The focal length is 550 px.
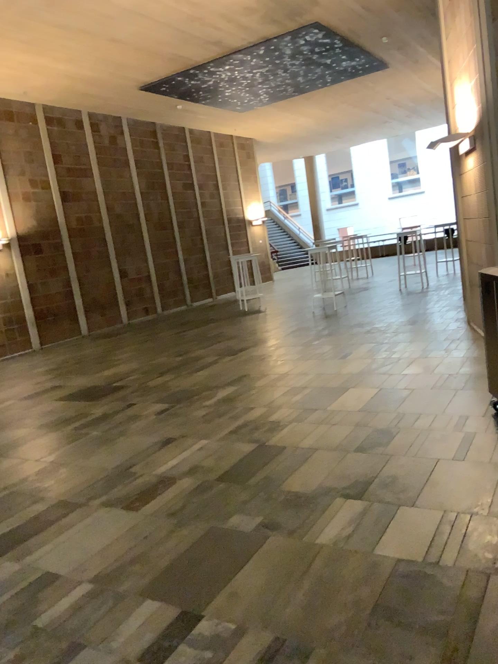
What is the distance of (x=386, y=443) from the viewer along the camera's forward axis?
143 inches

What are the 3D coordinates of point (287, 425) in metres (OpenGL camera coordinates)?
(0.29, -0.74, -4.28)

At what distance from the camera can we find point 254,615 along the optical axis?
2.16m

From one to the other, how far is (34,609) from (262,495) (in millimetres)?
1291

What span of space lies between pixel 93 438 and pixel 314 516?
2.42 meters

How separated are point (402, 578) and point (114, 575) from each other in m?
1.30

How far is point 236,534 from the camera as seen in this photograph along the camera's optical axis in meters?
2.78

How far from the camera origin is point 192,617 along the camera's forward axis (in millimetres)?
2193

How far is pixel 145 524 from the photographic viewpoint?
3023 millimetres

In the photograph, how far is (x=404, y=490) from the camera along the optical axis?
297 cm

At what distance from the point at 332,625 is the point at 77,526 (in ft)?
5.45

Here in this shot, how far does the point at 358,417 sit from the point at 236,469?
3.71 ft

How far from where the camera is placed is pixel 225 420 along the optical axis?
182 inches

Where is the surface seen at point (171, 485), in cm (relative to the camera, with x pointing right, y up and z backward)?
(-50, -98, -349)

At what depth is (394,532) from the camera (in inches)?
102

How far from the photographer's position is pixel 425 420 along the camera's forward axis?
12.9 ft

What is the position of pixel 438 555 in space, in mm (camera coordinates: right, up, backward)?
(807, -964, -2359)
